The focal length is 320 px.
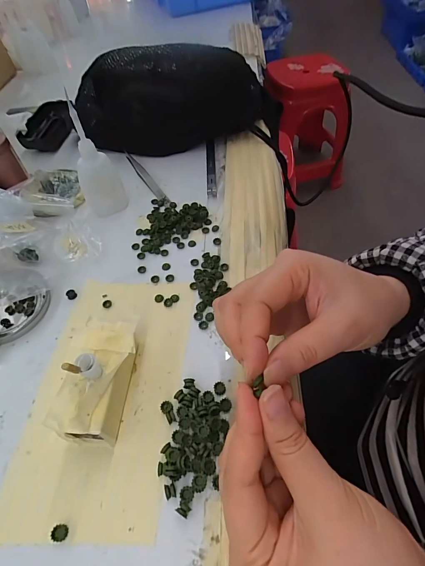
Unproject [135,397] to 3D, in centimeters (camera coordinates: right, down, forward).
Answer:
(-5.8, 8.7, 24.4)

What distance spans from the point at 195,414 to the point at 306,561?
10.8 centimetres

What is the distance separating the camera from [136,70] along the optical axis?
0.405 meters

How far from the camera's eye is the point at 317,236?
5.983 feet

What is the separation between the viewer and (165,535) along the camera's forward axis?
19.3cm

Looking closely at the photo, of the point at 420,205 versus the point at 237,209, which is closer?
the point at 237,209

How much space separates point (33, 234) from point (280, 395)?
0.293m

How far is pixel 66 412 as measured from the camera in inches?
8.03

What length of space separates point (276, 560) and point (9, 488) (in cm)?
18.1

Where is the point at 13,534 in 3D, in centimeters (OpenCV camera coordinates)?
(-12.2, 15.5, 19.8)

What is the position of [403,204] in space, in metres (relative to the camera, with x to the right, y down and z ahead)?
(1.085, -0.447, 1.840)

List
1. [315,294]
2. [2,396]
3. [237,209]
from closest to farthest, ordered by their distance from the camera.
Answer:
[315,294], [2,396], [237,209]

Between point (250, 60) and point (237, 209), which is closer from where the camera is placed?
point (237, 209)

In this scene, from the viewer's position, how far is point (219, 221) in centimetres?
35.1

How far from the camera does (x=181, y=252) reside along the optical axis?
1.081ft

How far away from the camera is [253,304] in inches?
7.01

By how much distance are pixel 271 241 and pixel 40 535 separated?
0.289m

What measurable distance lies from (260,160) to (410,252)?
241mm

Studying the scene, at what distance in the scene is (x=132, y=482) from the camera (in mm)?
211

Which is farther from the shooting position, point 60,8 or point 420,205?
point 420,205

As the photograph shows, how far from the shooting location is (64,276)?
12.35 inches

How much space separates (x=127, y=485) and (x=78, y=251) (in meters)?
0.225

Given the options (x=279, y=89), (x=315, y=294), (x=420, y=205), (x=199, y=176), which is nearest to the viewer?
(x=315, y=294)
